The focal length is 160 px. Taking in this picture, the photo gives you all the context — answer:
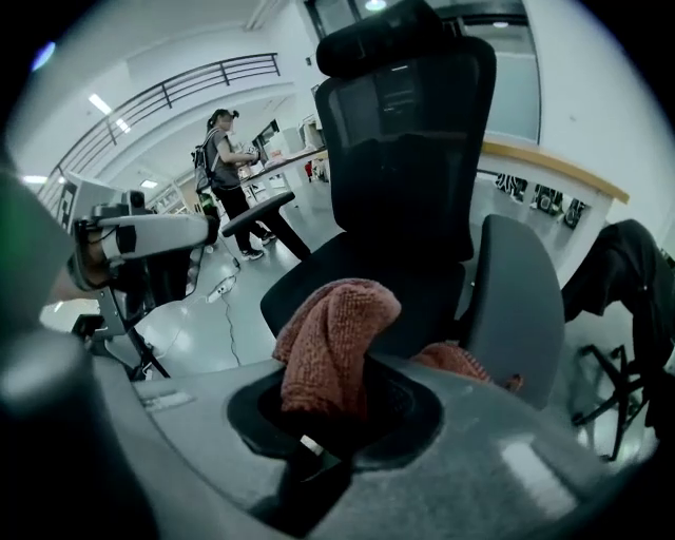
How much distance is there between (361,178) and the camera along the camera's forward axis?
43.5 cm

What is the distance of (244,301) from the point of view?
1.225m

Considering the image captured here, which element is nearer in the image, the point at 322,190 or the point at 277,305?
the point at 277,305

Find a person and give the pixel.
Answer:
(227, 170)

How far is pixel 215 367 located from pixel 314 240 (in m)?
1.346

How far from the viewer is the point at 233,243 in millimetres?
2290

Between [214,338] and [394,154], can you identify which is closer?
[394,154]

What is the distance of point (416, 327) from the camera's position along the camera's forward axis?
0.313 metres

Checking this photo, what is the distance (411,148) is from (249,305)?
4.447 ft

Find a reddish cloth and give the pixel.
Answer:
(332, 353)

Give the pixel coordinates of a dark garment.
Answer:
[633,286]

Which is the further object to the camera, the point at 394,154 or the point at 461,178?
the point at 394,154

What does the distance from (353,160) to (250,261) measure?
1.649m

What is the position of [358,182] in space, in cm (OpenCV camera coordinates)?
(5.8, -27.9, 45.0)

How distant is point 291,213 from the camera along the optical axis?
7.815ft

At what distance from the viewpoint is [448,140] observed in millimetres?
241

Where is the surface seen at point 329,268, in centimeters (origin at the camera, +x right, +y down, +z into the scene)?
(-3.1, -1.8, 51.2)

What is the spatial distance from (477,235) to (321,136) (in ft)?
11.525

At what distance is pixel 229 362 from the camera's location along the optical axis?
84.6cm

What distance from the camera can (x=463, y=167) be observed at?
250 mm
